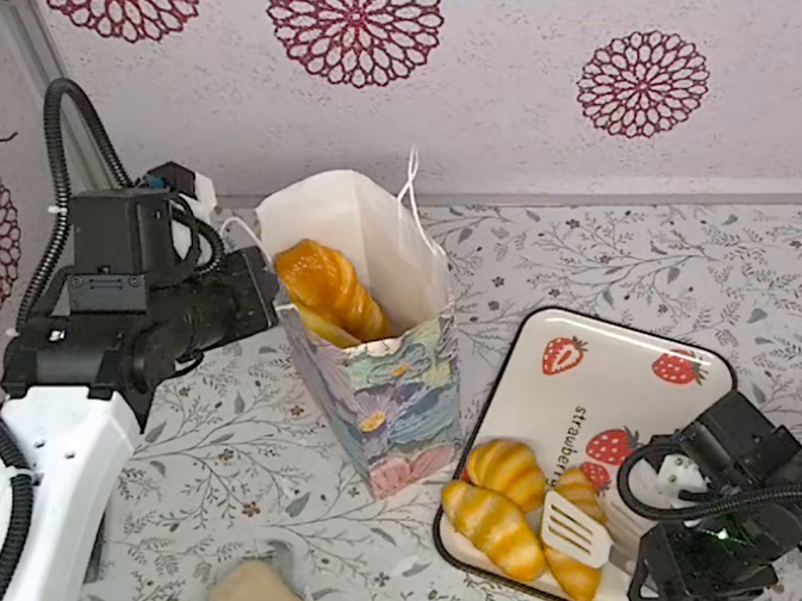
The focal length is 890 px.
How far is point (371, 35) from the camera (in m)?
1.086
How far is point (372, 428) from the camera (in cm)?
84.9
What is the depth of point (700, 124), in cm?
119.9
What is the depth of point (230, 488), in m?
0.968
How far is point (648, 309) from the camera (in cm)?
112.8
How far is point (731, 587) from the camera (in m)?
0.724
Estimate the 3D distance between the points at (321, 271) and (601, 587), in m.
0.431
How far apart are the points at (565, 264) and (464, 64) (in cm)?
28.9
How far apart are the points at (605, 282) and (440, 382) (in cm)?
36.9
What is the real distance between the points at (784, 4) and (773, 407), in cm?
47.7
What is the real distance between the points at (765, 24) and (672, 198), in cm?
27.9
